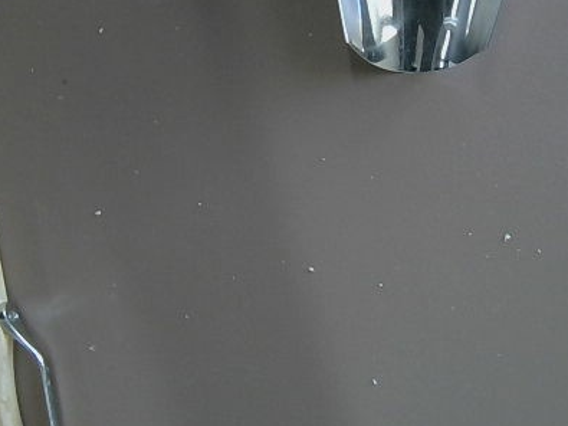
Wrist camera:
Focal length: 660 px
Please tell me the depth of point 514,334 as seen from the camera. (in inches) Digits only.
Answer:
13.6
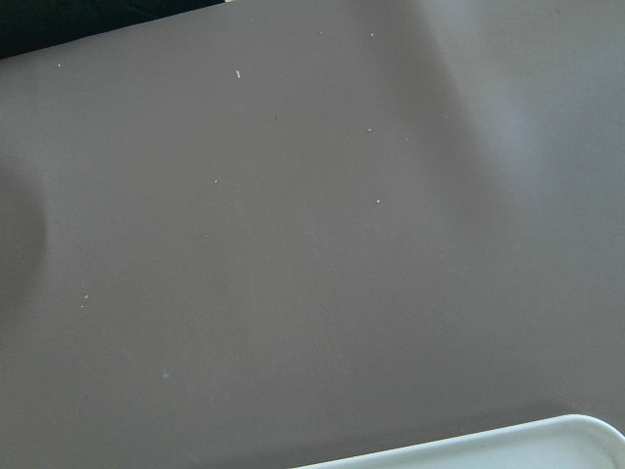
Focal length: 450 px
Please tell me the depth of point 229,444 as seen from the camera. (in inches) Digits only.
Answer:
11.7
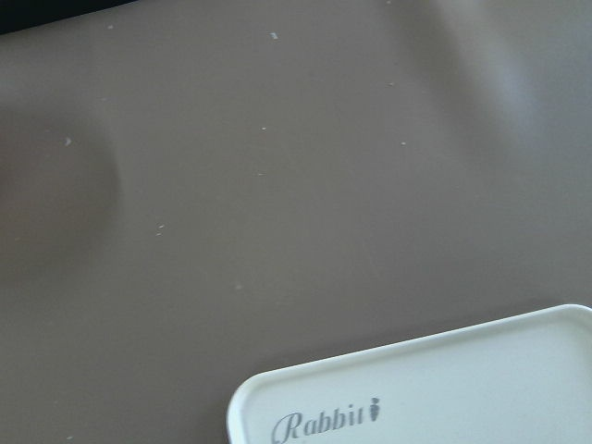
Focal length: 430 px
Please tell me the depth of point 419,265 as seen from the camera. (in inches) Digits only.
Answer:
14.0
